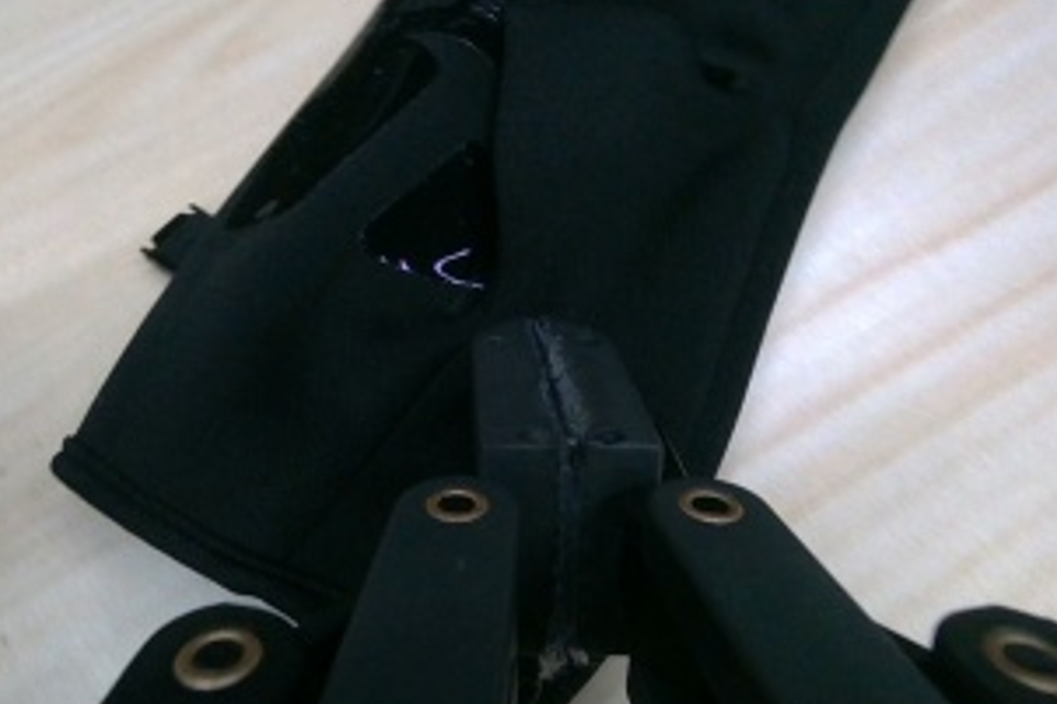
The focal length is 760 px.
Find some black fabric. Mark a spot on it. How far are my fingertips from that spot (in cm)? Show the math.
Where the fingertips would meet: at (534, 387), depth: about 11.4 cm
Black fabric: at (579, 106), depth: about 11.8 cm
Ahead = object depth - fingertip depth = 11.8 - 11.4 = 0.4 cm
Right of the fingertips: about 0.7 cm
Down from the fingertips: about -4.3 cm
Straight-line distance = sqrt(ahead^2 + right^2 + down^2) = sqrt(0.4^2 + 0.7^2 + (-4.3)^2) = 4.4 cm
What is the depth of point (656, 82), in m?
0.123
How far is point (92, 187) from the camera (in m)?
0.154
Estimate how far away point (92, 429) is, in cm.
10.0
